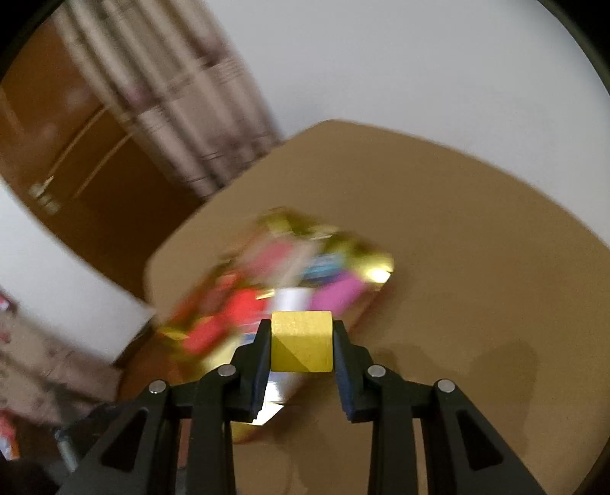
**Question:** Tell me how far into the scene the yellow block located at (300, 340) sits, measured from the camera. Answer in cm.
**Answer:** 10.5 cm

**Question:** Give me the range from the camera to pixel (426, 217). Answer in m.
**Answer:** 0.279 m

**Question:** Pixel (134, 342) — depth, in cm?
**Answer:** 114.4 cm

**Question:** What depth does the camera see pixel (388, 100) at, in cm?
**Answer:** 38.6 cm

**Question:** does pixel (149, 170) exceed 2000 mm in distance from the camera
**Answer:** no

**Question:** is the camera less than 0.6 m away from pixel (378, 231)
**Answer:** yes

